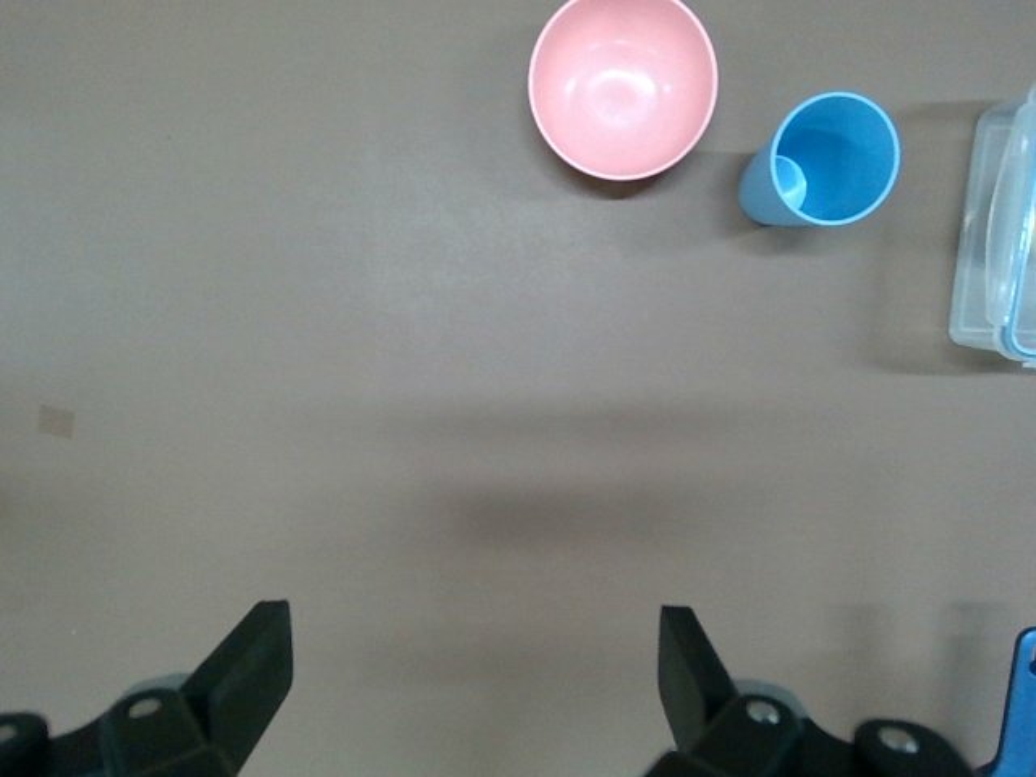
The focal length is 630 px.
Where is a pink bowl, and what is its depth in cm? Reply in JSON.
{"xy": [624, 81], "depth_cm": 48.2}
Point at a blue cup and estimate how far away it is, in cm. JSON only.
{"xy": [826, 169], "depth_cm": 46.8}
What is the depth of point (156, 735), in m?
0.099
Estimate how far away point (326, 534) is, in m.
0.545
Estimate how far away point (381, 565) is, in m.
0.548
